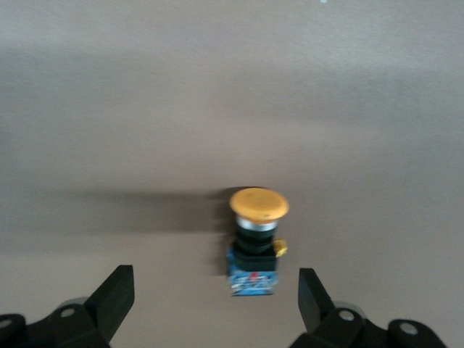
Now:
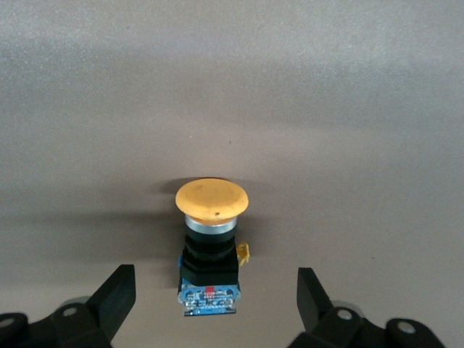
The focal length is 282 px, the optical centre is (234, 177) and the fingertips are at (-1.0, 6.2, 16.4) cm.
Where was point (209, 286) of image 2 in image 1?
[254, 271]
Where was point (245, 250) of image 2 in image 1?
[281, 244]
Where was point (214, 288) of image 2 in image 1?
[257, 273]
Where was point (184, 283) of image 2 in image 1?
[233, 269]
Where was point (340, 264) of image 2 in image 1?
[355, 258]
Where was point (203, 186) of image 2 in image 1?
[252, 194]
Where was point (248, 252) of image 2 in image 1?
[284, 245]
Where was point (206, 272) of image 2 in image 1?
[252, 261]
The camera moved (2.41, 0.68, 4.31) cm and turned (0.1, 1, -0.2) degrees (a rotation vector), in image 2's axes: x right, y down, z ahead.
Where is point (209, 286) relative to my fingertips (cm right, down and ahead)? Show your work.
Same point in image 1: (254, 271)
Lens distortion: small
With the camera's turn undone = (254, 271) rotated by (-0.1, -1, 0.2) degrees = (249, 272)
Shift in x = 249 - 209 = 40 px
Pixels from centre = 249 - 234 = 15 px
Depth = (focal length * move right - pixels from centre * move ahead) / shift = (282 * 2.41 - 15 * 4.31) / 40 = (679.62 - 64.65) / 40 = 614.97 / 40 = 15.4 cm
Right of the camera = (x - centre x) * depth / focal length = (209 - 234) * 15.4 / 282 = -1.4 cm
Down from the camera = (y - centre y) * depth / focal length = (286 - 177) * 15.4 / 282 = 6.0 cm
From the fingertips = (right, down, depth) - fingertips = (-1.4, 6.0, 15.4) - (-1.0, 6.2, 16.4) = (-0.4, -0.2, -1.0) cm
Would the fingertips close on that exact spot? yes
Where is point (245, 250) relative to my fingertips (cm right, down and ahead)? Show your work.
Same point in image 1: (281, 244)
Lens distortion: small
With the camera's turn undone = (281, 244) rotated by (-0.1, -1, 0.2) degrees = (276, 244)
Shift in x = 276 - 245 = 31 px
Pixels from centre = 276 - 234 = 42 px
Depth = (focal length * move right - pixels from centre * move ahead) / shift = (282 * 2.41 - 42 * 4.31) / 31 = (679.62 - 181.02) / 31 = 498.6 / 31 = 16.1 cm
Right of the camera = (x - centre x) * depth / focal length = (245 - 234) * 16.1 / 282 = 0.6 cm
Down from the camera = (y - centre y) * depth / focal length = (250 - 177) * 16.1 / 282 = 4.2 cm
From the fingertips = (right, down, depth) - fingertips = (0.6, 4.2, 16.1) - (-1.0, 6.2, 16.4) = (1.6, -2.0, -0.3) cm
Would the fingertips close on that exact spot? no
